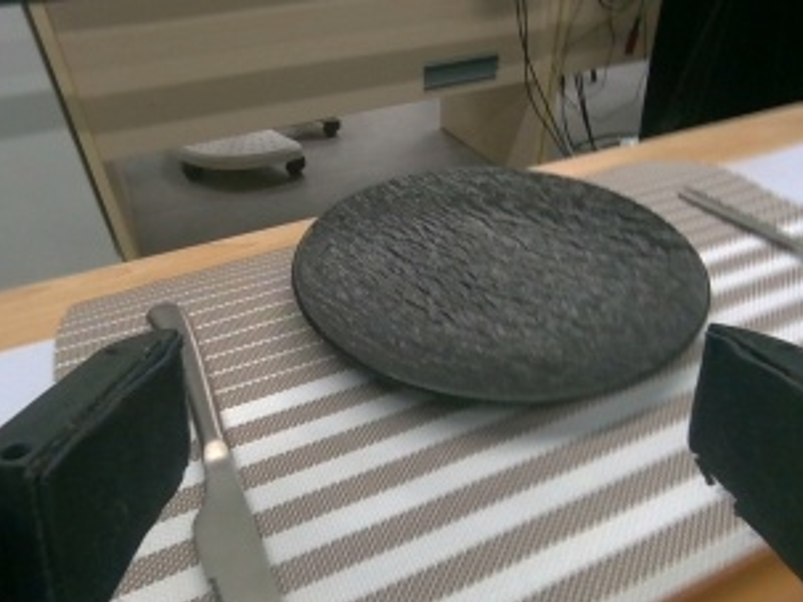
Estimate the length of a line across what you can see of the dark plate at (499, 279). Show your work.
Actual span ≈ 19.8 cm
Edges: (292, 285), (708, 285)
Apparent span = 708 − 292 = 416 px
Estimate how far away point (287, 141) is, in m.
1.819
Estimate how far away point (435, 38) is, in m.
1.364
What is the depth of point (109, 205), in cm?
124.7
